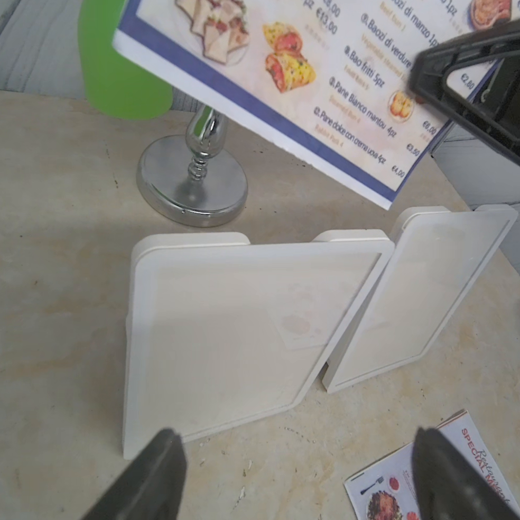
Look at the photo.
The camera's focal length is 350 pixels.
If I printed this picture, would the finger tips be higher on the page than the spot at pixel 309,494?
Yes.
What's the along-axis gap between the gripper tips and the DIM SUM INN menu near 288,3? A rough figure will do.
About 8 cm.
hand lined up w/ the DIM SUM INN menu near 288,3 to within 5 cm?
No.
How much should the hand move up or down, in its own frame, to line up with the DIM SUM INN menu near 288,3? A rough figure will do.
10 cm up.
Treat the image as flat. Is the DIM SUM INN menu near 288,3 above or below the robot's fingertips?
Above.
